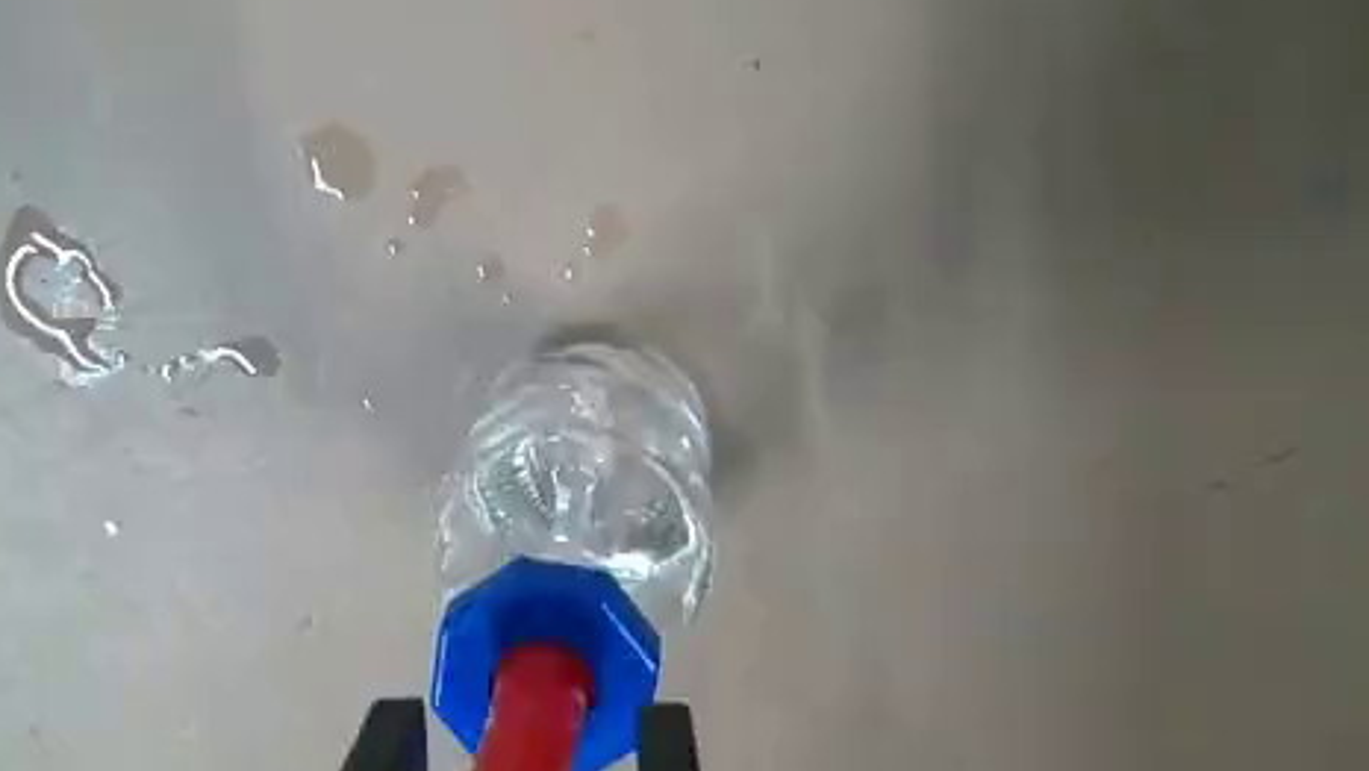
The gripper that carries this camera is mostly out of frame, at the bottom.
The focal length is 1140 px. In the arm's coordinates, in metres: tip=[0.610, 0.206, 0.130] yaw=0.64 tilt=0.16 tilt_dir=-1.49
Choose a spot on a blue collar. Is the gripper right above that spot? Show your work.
Blue collar: at (613, 640)
Spot straight below the gripper: (536, 757)
Error right in the picture ≈ 0.010 m
Error up in the picture ≈ 0.008 m
Picture right, in the arm's axes = (cos(yaw), sin(yaw)) = (cos(0.64), sin(0.64)) = (0.802, 0.597)
Picture up, in the arm's axes = (-sin(yaw), cos(yaw)) = (-0.597, 0.802)
Move = error right × picture right + error up × picture up = 0.010 × (0.802, 0.597) + 0.008 × (-0.597, 0.802) = (0.003, 0.012) m
Goal = tip + move = (0.610, 0.206) + (0.003, 0.012) = (0.613, 0.218) m
Length of the move = √(0.003² + 0.012²) = 0.012 m
Lined up (within 0.02 m)? 0.012 < 0.02, so yes
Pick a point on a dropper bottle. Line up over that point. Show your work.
Dropper bottle: at (581, 472)
Spot straight below the gripper: (536, 757)
Error right in the picture ≈ 0.001 m
Error up in the picture ≈ 0.019 m
Picture right, in the arm's axes = (cos(yaw), sin(yaw)) = (cos(0.64), sin(0.64)) = (0.802, 0.597)
Picture up, in the arm's axes = (-sin(yaw), cos(yaw)) = (-0.597, 0.802)
Move = error right × picture right + error up × picture up = 0.001 × (0.802, 0.597) + 0.019 × (-0.597, 0.802) = (-0.011, 0.016) m
Goal = tip + move = (0.610, 0.206) + (-0.011, 0.016) = (0.599, 0.222) m
Length of the move = √((-0.011)² + 0.016²) = 0.019 m
Lined up before the move (within 0.02 m)? 0.019 < 0.02, so yes
